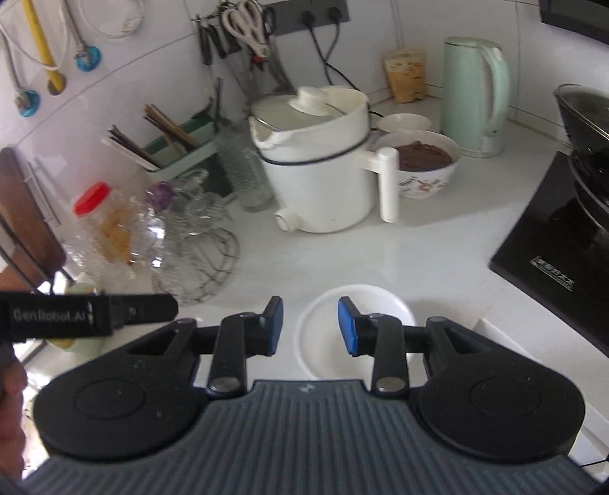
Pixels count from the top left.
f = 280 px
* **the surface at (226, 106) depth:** 21in.
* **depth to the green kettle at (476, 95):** 17in.
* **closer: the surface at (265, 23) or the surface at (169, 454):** The surface at (169, 454).
